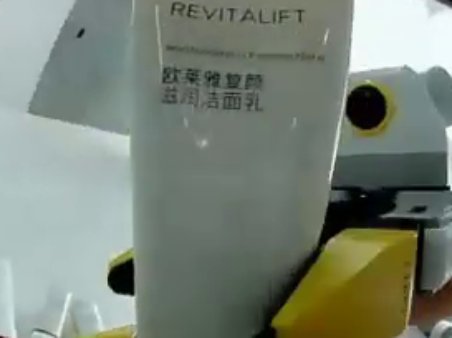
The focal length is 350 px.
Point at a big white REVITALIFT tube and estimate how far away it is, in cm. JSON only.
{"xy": [242, 12], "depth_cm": 6.0}
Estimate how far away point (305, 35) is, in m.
0.061
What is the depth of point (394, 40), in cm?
232.5
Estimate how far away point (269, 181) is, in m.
0.067
